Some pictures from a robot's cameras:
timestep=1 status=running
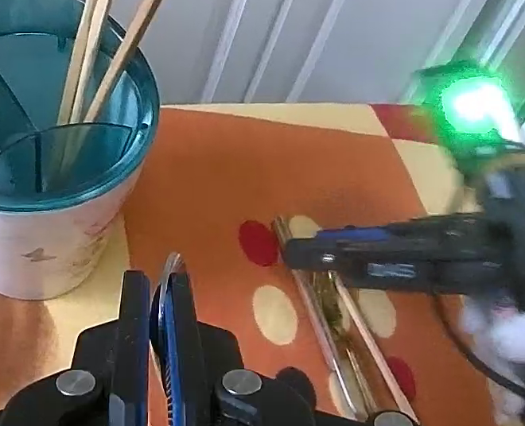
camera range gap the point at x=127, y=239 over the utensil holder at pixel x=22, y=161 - 0.10 m
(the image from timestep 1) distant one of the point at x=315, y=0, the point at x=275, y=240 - the point at x=315, y=0
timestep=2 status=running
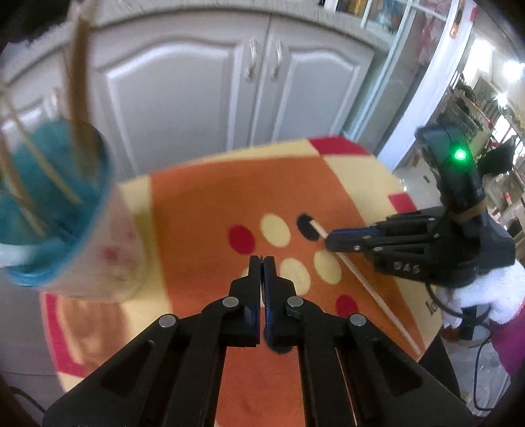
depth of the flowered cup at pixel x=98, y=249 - 0.09 m
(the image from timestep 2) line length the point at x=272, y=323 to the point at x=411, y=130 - 0.76 m
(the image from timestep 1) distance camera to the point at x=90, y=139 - 0.22 m
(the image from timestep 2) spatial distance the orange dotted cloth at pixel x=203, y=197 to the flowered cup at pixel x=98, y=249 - 0.16 m
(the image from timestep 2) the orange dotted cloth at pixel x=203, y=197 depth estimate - 0.24 m
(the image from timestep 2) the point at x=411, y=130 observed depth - 0.51 m
